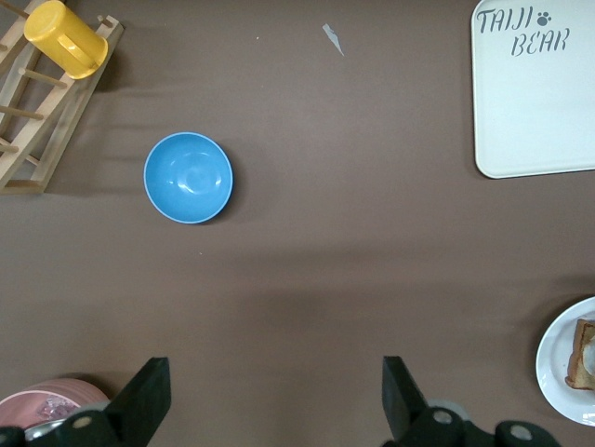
Operator: Planning a pinch grasp on the blue bowl seen at <189, 177>: how wide is it?
1: 131 mm
2: 231 mm
3: 74 mm
4: 408 mm
Robot: 1
Operator: What's the straight distance from the white plate seen at <575, 404> over to the blue bowl seen at <189, 177>?
1: 718 mm
2: 393 mm
Robot: 1
Operator: depth from camera for the blue bowl seen at <189, 177>
1: 371 mm
2: 571 mm
Robot: 2
Operator: What's the camera's distance to the white plate seen at <575, 404>?
1: 192 mm
2: 333 mm
3: 576 mm
Robot: 3
